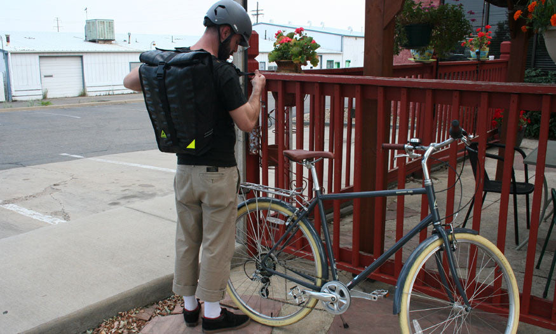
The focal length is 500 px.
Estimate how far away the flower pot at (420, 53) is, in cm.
637.9
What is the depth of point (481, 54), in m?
8.33
